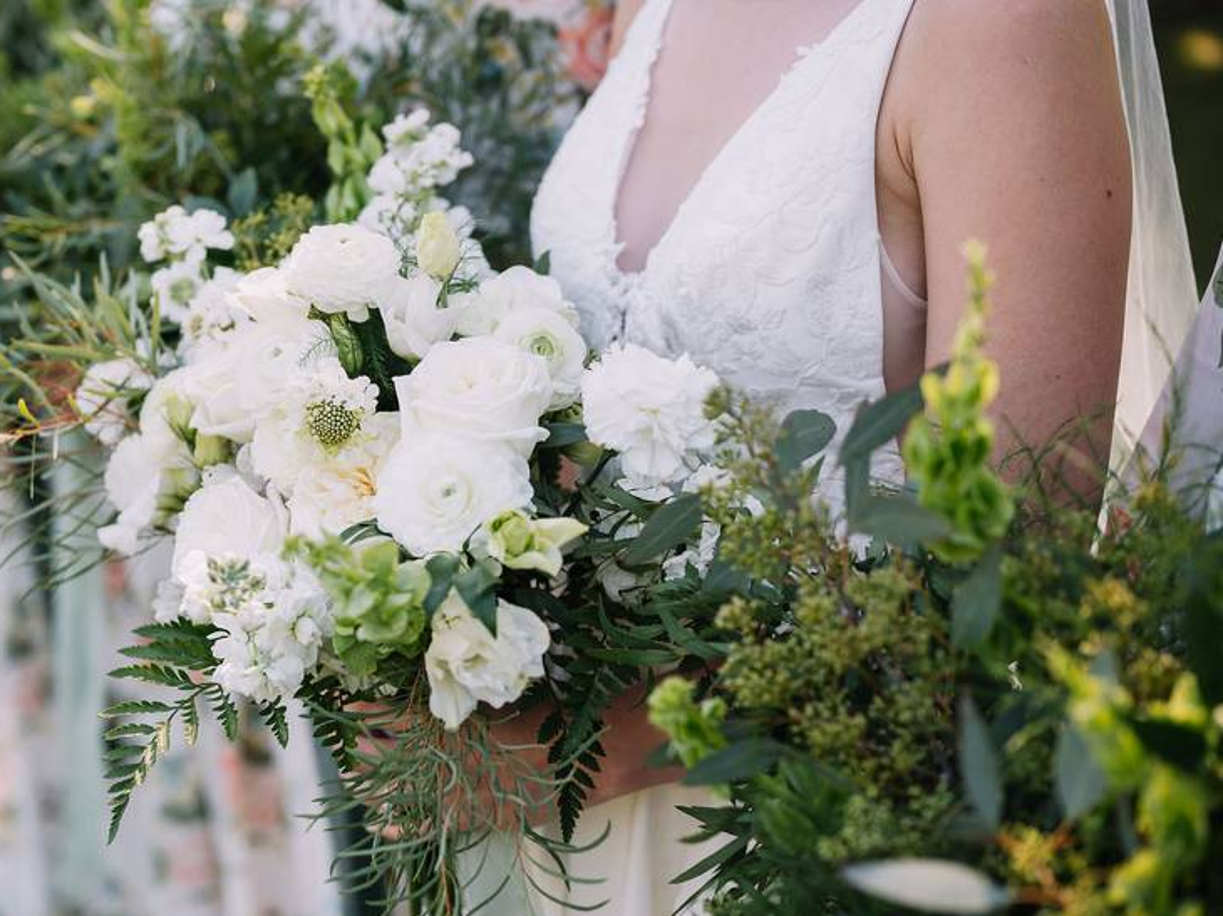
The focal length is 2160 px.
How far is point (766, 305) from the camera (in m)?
1.377
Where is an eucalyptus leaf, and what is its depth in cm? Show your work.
Pixel: (980, 767)
Opposite edges: (965, 699), (992, 829)
Size in pixels = √((992 - 965)² + (829 - 699)²) = 133 px
Actual size ≈ 5.6 cm
Depth = focal length · actual size / size in pixels = 2160 · 5.6 / 133 = 90.9 cm
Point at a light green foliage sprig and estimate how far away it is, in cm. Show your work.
Pixel: (962, 436)
Opposite edges: (959, 560), (972, 245)
Size in pixels = √((972 - 959)² + (560 - 245)²) = 315 px
Actual size ≈ 13.4 cm
Depth = focal length · actual size / size in pixels = 2160 · 13.4 / 315 = 91.9 cm
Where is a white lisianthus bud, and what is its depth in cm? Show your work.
Pixel: (481, 658)
Opposite edges: (431, 692), (540, 620)
Size in pixels = √((540 - 431)² + (692 - 620)²) = 131 px
Actual size ≈ 6.9 cm
Depth = focal length · actual size / size in pixels = 2160 · 6.9 / 131 = 113.8 cm
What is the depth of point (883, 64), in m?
1.322
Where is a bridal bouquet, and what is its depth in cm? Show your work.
Pixel: (401, 523)
Opposite edges: (320, 101), (555, 898)
Size in pixels = √((555 - 320)² + (898 - 101)²) = 831 px
Actual size ≈ 46.6 cm
Depth = focal length · actual size / size in pixels = 2160 · 46.6 / 831 = 121.1 cm
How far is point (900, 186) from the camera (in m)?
1.336
